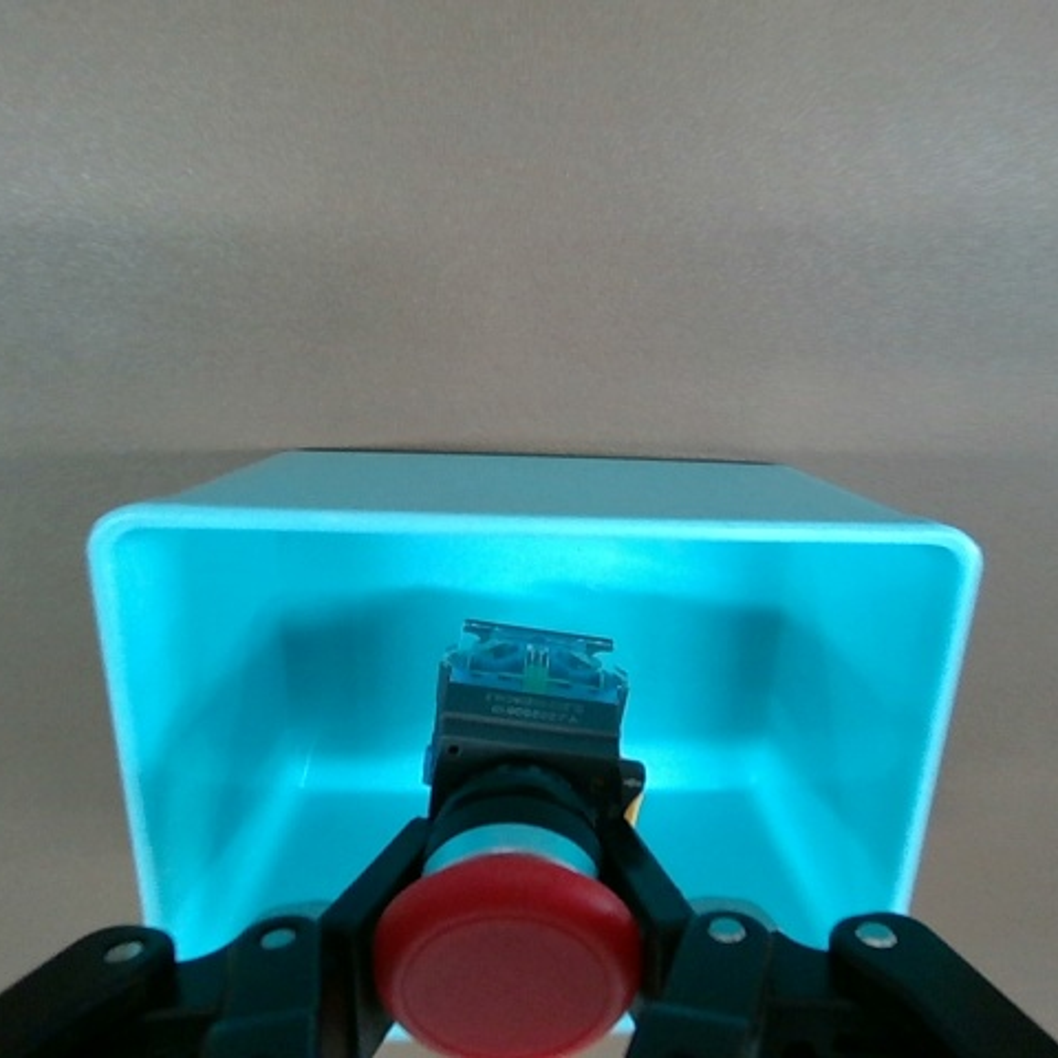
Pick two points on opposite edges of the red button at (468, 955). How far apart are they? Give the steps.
Actual size ~ 3.5 cm
Edges: (375, 955), (640, 955)
Size in the image = 640 - 375 = 265 px
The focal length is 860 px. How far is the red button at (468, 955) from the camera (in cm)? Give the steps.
Distance = focal length * actual size / size in the image = 860 * 3.5 / 265 = 11.4 cm
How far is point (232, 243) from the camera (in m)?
0.191
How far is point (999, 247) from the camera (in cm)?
20.4
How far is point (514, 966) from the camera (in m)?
0.111
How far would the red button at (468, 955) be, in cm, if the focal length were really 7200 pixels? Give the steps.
Distance = focal length * actual size / size in the image = 7200 * 3.5 / 265 = 95.1 cm
